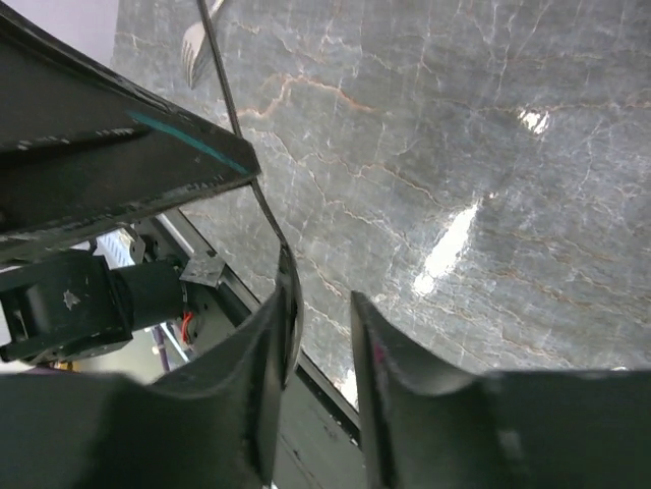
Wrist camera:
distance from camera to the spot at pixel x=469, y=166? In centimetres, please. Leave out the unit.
21.3

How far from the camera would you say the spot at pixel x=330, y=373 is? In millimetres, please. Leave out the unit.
302

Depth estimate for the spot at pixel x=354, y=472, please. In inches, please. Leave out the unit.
11.8

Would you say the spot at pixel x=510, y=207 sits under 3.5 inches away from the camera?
No

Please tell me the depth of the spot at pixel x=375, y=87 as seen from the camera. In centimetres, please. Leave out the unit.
24.1

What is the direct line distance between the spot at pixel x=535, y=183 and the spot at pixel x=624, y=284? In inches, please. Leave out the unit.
2.3

